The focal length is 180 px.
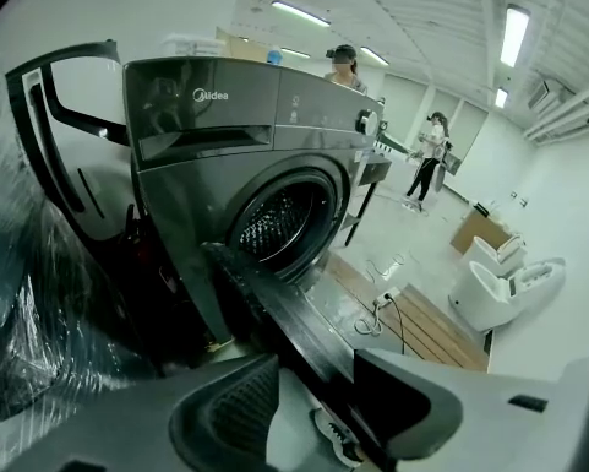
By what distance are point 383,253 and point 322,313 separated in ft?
3.79

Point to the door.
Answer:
(282, 314)

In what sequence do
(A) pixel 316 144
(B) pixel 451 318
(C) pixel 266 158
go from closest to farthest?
(C) pixel 266 158 → (A) pixel 316 144 → (B) pixel 451 318

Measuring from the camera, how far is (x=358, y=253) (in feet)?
5.30

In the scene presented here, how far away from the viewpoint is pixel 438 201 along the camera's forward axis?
3.47 meters

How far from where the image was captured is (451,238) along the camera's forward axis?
2.30 meters

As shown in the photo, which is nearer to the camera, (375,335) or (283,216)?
(283,216)

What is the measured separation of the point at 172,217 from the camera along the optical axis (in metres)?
0.26

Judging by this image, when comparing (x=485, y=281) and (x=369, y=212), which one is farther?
(x=369, y=212)

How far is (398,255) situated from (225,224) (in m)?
1.83

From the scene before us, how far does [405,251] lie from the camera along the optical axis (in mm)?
1788

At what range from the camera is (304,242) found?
68.7 cm

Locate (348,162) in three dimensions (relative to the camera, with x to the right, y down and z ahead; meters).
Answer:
(0.140, -0.201, 0.475)

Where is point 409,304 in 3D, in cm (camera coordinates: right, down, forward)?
(80.9, 46.9, 109.0)

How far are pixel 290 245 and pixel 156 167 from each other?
527 millimetres

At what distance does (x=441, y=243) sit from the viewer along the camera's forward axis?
2.12 metres

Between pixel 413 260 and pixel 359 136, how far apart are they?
1.74m

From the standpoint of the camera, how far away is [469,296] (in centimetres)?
113.9

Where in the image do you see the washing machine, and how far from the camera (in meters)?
(228,125), 0.247 meters
